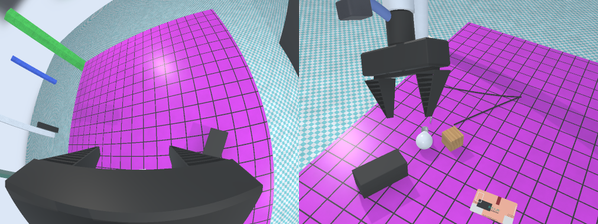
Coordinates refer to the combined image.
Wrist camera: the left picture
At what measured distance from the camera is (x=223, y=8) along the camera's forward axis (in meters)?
1.17

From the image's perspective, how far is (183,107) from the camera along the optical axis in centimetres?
38.4

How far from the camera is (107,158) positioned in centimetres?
45.0

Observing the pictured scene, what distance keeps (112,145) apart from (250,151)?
43.0 cm

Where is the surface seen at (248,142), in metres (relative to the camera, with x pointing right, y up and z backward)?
(0.248, -0.078, -0.269)

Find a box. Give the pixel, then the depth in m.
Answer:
(215, 143), 0.270 m

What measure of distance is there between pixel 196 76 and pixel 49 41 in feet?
5.04

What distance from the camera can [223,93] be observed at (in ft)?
1.11

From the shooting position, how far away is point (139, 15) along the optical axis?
6.196 ft

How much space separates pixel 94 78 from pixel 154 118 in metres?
0.42

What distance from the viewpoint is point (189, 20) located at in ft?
1.57

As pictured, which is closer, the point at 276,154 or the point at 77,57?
the point at 276,154

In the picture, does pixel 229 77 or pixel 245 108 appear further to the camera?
pixel 229 77

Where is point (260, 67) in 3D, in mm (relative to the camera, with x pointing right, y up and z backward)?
(951, 370, -833)

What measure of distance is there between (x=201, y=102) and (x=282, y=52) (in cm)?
127.1

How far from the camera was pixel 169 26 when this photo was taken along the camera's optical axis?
0.52 m

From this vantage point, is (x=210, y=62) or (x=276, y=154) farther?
(x=276, y=154)

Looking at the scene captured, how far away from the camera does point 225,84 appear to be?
1.122 feet
